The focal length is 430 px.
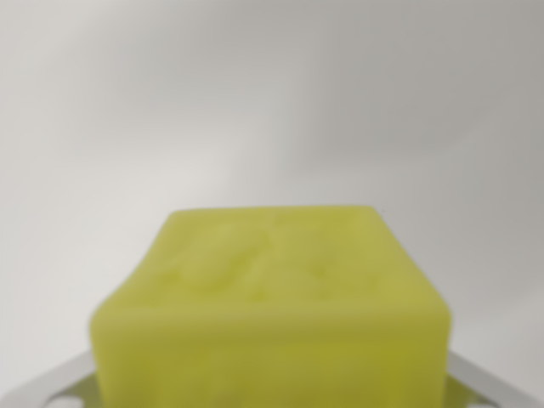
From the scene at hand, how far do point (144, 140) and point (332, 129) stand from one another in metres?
0.085

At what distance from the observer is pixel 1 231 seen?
205mm

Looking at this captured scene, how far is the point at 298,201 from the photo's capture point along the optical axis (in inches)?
7.98

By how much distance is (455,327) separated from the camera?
22.1 cm

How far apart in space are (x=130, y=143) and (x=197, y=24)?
0.194 ft

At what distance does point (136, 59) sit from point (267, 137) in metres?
0.064

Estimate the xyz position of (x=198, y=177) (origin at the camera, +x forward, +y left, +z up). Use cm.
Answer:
(19.9, 3.7, 1.3)

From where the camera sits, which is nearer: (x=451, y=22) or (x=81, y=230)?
(x=451, y=22)

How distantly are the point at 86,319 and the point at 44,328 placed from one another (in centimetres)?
2.2

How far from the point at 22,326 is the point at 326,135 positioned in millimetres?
180

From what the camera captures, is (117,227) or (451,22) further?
(117,227)

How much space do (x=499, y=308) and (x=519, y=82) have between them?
110 mm

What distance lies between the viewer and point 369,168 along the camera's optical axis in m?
0.199

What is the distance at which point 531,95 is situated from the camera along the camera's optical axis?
7.42 inches

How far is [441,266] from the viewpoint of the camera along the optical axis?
0.212 metres

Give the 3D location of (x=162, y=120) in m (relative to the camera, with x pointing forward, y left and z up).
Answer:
(0.191, 0.051, 0.038)

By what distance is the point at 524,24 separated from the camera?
0.591 feet

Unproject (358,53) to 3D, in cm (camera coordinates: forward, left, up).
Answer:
(18.3, -3.4, 6.5)

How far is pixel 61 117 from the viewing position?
0.622 ft

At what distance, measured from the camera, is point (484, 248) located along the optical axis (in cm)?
21.0
